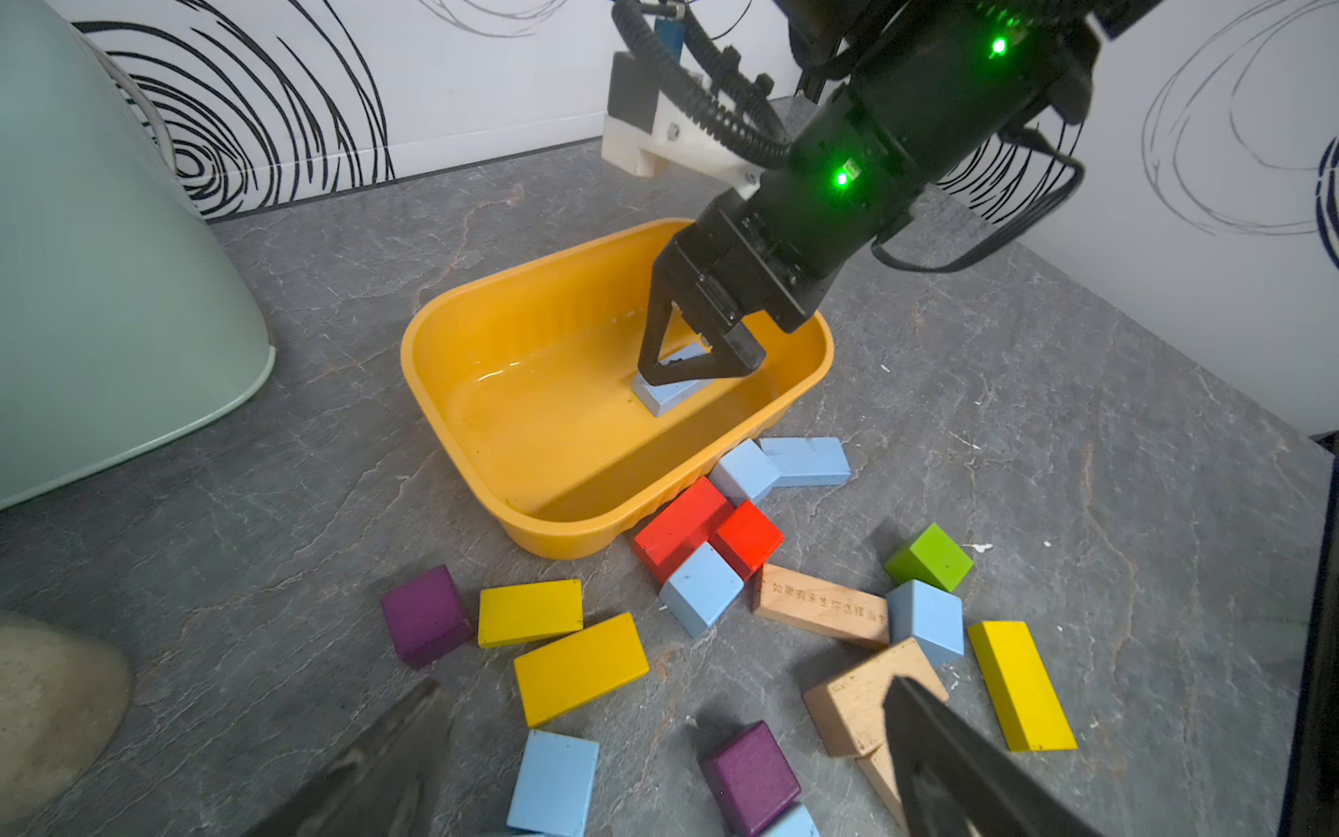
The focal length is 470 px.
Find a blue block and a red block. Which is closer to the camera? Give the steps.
Blue block: pixel (704, 585), depth ≈ 24.0 cm
Red block: pixel (699, 510), depth ≈ 27.9 cm
Comparison: 24.0 < 27.9
Closer: blue block
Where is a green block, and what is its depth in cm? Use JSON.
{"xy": [932, 559], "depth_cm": 27.3}
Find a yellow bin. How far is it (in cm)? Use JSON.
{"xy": [518, 353], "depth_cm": 32.5}
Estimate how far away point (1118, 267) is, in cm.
55.4
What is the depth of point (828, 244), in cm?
21.2
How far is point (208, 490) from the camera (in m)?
0.25
